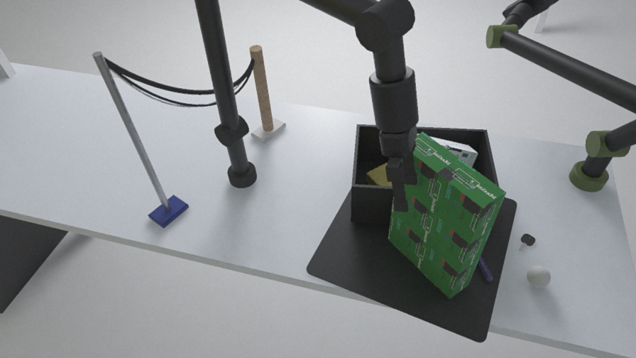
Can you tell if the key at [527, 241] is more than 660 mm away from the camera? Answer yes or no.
Yes.
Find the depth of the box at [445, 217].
756 mm.
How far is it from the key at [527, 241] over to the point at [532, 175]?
210 mm.
